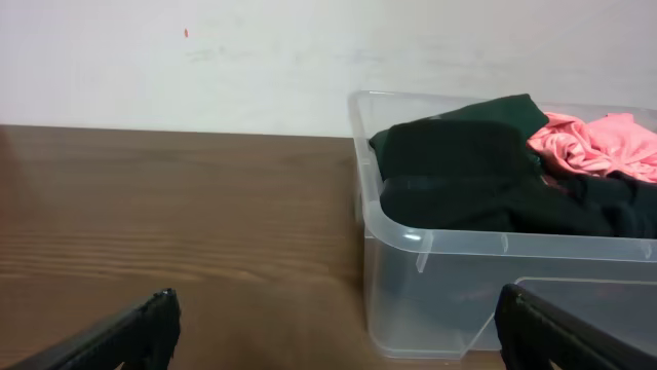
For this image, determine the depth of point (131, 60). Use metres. 0.545 m
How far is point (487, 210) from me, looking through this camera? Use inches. 8.2 in
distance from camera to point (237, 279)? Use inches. 12.6 in
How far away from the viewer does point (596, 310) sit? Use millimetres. 231 mm
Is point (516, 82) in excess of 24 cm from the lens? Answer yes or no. Yes
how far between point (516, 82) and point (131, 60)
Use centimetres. 66.5 cm
